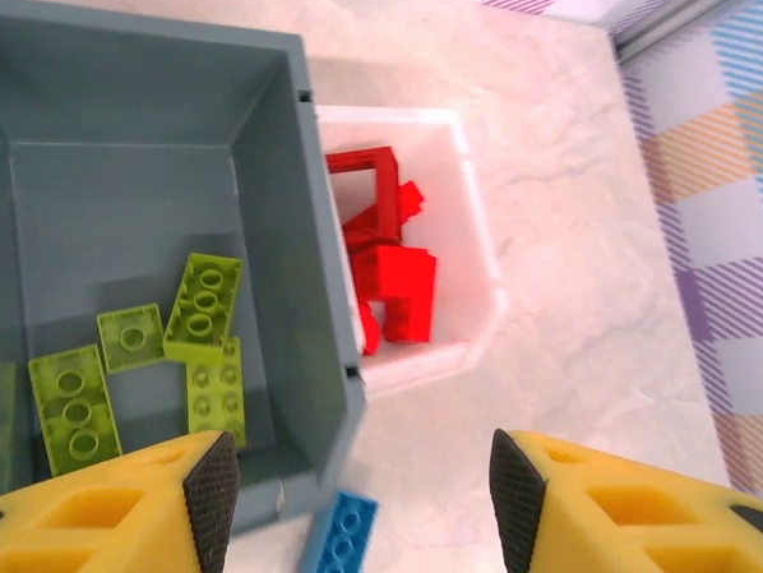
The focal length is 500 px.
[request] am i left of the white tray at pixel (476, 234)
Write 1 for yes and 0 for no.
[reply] 1
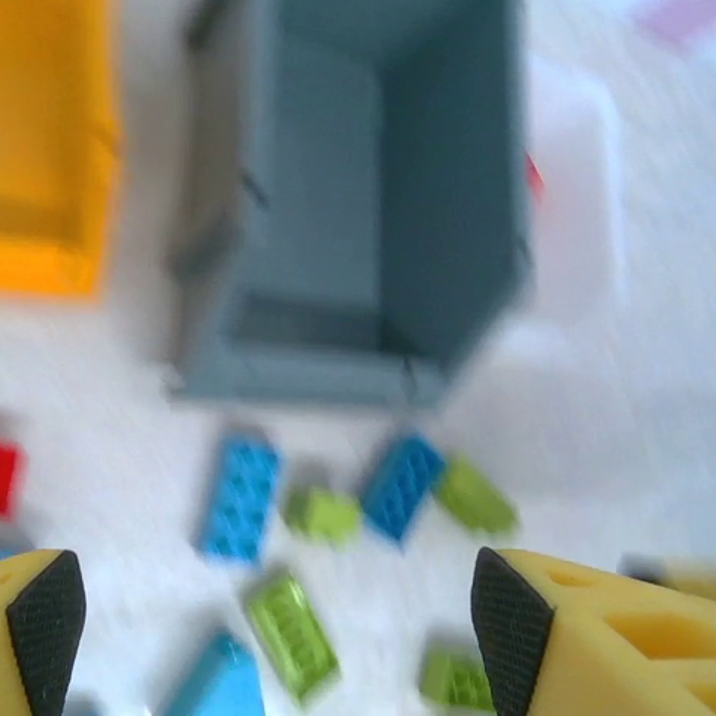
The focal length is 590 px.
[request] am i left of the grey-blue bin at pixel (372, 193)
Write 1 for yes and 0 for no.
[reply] 1
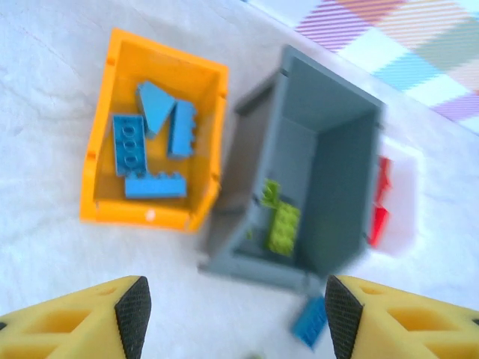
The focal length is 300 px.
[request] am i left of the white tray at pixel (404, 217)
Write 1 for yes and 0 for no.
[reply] 1
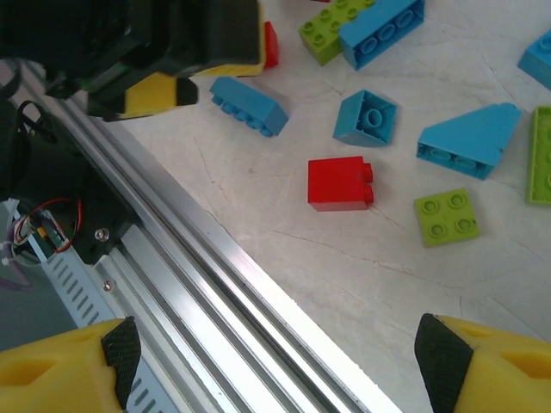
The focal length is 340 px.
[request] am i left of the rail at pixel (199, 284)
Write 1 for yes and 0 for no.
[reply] 0
